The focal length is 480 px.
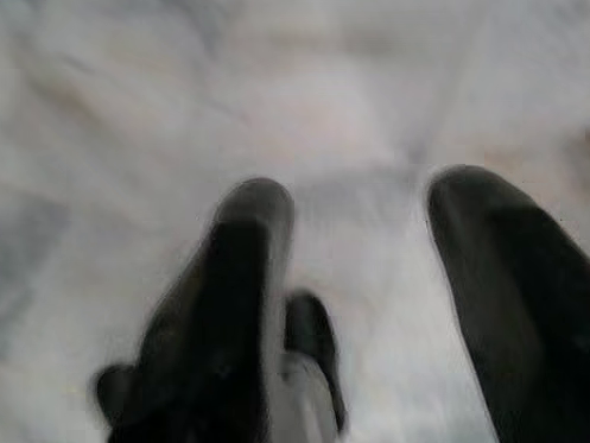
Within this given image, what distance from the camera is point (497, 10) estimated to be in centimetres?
63.2

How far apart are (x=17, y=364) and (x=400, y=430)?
539 mm

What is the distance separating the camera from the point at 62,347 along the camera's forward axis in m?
0.68

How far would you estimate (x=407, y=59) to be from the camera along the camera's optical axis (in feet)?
2.10

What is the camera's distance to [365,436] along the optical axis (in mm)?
618

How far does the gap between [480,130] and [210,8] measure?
417 millimetres

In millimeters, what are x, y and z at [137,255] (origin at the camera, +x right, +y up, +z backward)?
(-220, -48, -670)

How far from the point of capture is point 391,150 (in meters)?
0.63

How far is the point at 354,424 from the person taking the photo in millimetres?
619

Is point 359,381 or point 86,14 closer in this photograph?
point 359,381

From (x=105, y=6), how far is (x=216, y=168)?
1.139 ft

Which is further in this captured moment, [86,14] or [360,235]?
[86,14]

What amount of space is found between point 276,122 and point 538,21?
378mm

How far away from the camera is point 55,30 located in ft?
2.55

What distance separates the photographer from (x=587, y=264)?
0.08 metres

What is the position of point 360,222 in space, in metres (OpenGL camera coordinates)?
(0.086, -0.001, -0.628)

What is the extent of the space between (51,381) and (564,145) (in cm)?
76.8

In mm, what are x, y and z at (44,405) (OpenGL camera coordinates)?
(-351, -257, -681)

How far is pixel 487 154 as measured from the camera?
2.048ft

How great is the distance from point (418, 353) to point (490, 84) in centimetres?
36.4
